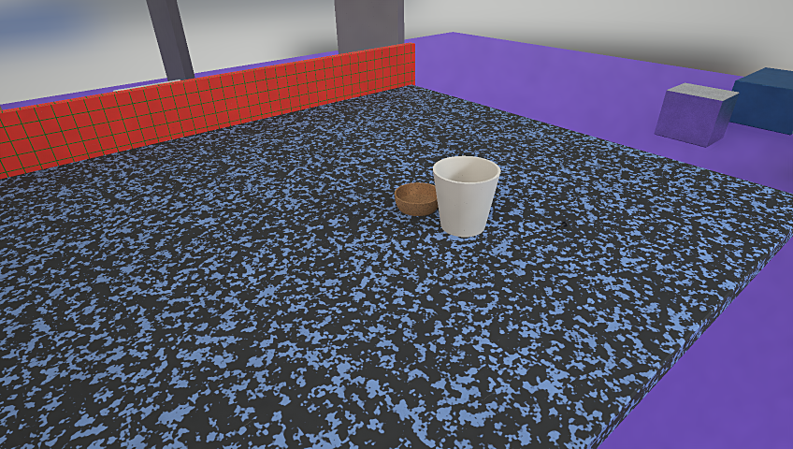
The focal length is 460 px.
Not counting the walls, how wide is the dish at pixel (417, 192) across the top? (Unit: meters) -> 0.06
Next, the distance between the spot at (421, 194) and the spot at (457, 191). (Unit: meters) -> 0.14
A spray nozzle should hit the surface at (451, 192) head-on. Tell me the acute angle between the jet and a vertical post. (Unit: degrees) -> 81
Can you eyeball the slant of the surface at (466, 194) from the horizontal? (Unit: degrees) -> 81
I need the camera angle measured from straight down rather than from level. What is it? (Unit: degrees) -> 59
